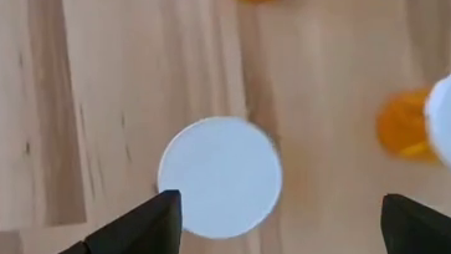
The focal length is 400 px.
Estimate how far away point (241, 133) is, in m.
0.148
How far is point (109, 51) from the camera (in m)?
0.206
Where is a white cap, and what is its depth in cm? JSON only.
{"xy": [219, 161], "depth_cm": 14.7}
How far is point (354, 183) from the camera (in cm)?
21.7
